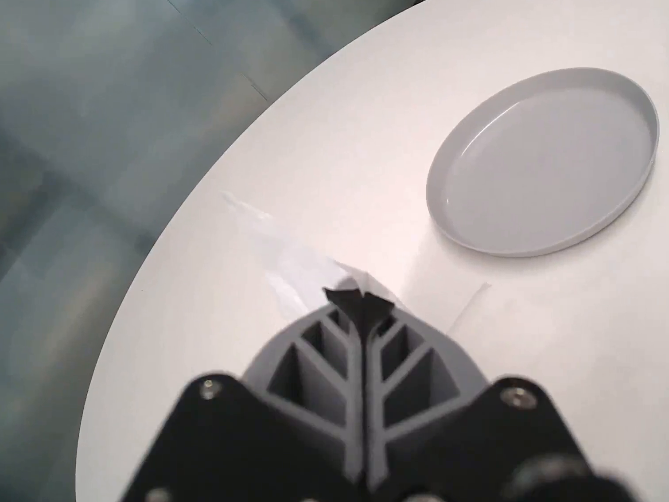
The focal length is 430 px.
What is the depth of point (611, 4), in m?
0.410
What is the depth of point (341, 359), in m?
0.097
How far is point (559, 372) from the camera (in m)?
0.231
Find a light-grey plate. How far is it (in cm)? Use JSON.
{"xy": [551, 156], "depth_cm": 33.4}
